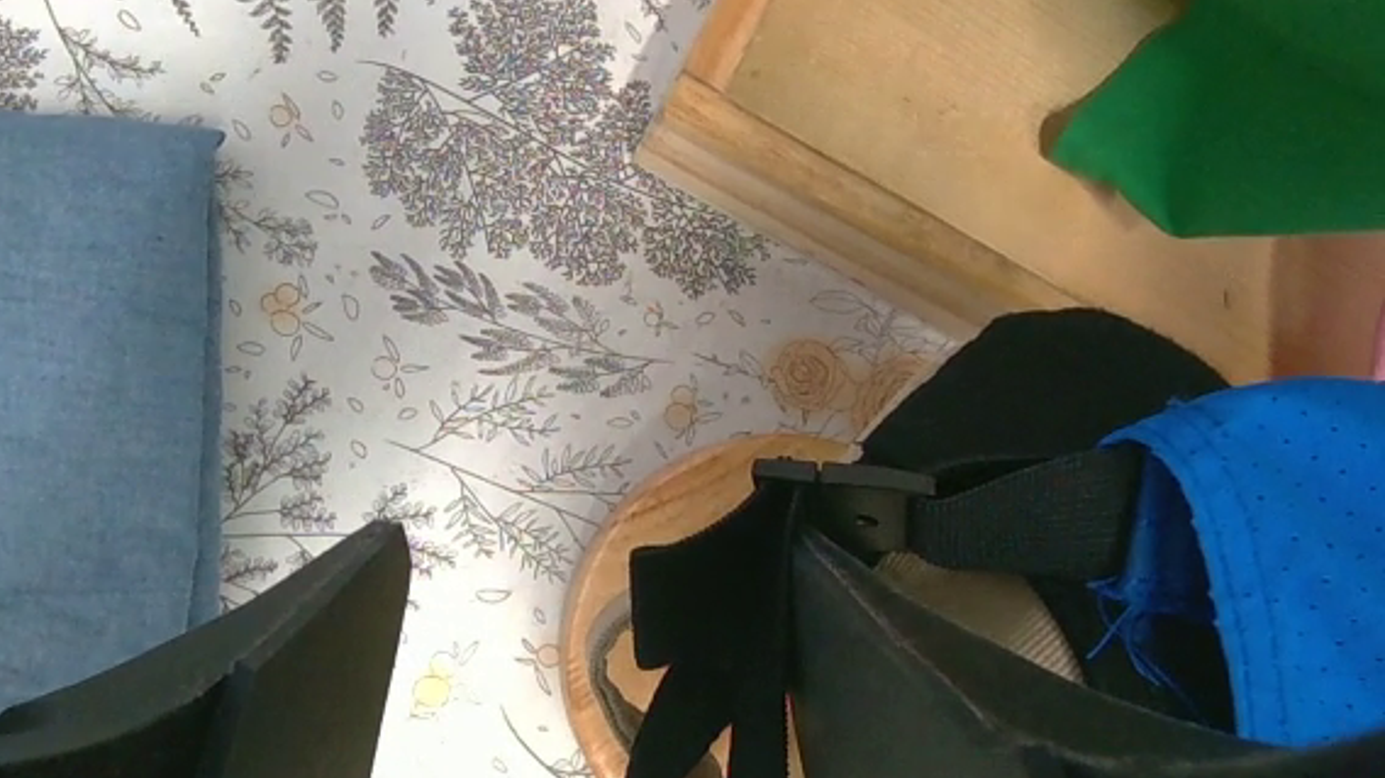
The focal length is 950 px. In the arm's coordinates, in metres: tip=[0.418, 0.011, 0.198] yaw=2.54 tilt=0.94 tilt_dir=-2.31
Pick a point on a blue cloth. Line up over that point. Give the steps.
Blue cloth: pixel (23, 379)
Spot straight below the gripper: (496, 508)
Error right in the picture ≈ -0.145 m
Error up in the picture ≈ 0.040 m
Picture right, in the arm's axes = (cos(yaw), sin(yaw)) = (cos(2.54), sin(2.54)) = (-0.824, 0.566)
Picture up, in the arm's axes = (-sin(yaw), cos(yaw)) = (-0.566, -0.824)
Move = error right × picture right + error up × picture up = -0.145 × (-0.824, 0.566) + 0.040 × (-0.566, -0.824) = (0.097, -0.115) m
Goal = tip + move = (0.418, 0.011) + (0.097, -0.115) = (0.515, -0.104) m
Length of the move = √(0.097² + (-0.115)²) = 0.150 m
Already lined up (within 0.02 m)? 0.150 ≥ 0.02, so no
